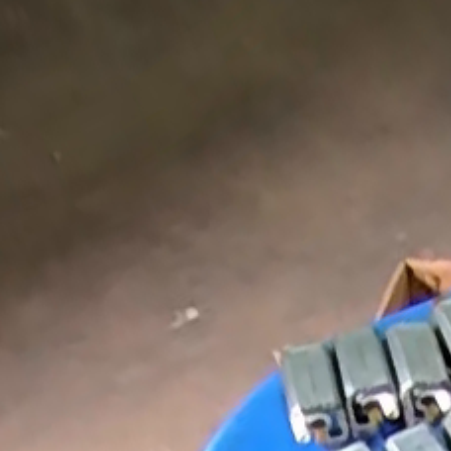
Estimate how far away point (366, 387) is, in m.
0.42
